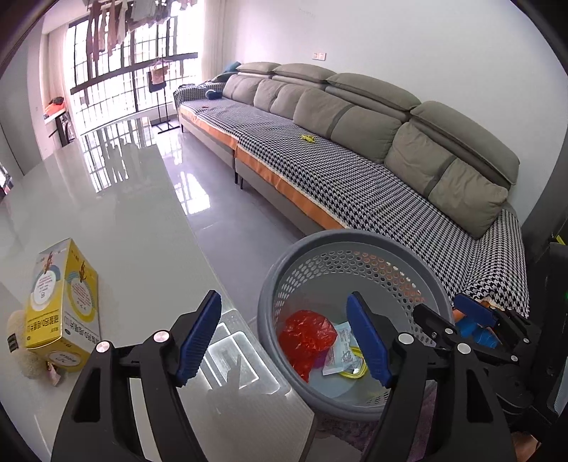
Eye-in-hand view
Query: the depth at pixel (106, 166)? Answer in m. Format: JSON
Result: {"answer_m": 0.348}
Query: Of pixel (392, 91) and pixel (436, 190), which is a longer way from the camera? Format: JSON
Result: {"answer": "pixel (392, 91)"}
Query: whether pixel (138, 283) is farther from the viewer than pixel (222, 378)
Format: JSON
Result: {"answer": true}
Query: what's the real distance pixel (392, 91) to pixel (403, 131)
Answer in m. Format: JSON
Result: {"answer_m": 0.339}
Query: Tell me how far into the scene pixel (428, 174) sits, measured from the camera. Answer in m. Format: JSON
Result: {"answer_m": 0.903}
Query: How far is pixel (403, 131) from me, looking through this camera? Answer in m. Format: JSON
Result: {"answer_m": 1.001}
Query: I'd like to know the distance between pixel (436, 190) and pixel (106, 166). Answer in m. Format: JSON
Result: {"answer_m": 1.265}
